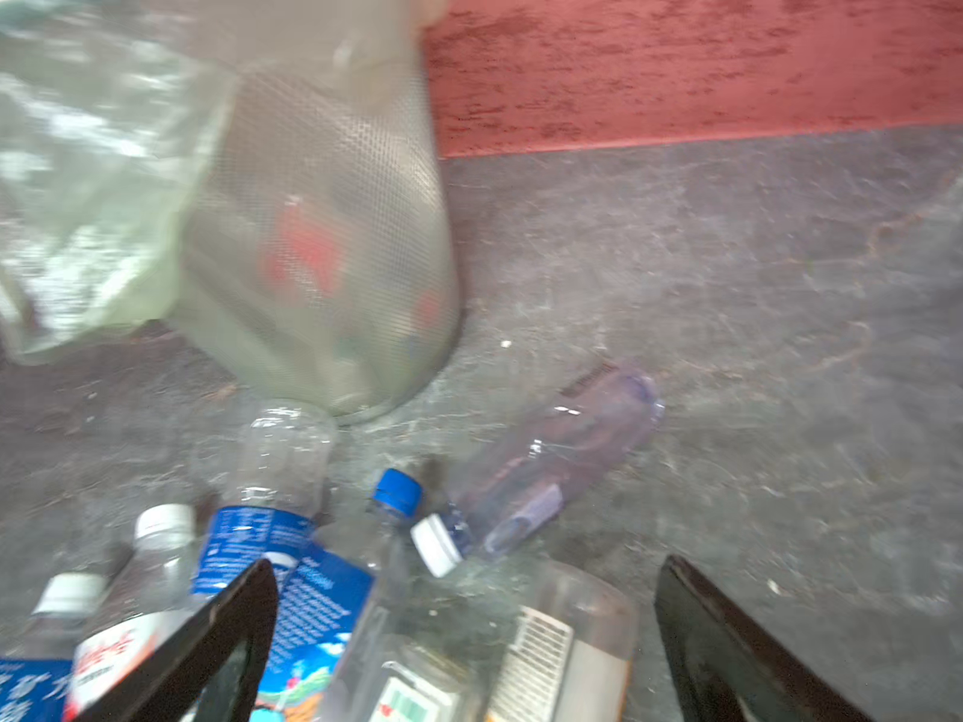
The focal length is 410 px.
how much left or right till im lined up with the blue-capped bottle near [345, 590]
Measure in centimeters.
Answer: Probably 6.0 centimeters to the left.
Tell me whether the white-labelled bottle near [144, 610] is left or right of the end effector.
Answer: Easy: left.
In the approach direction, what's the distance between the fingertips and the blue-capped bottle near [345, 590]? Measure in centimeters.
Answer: 7.9 centimeters ahead.
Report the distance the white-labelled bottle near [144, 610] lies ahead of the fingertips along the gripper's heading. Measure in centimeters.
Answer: 8.6 centimeters.
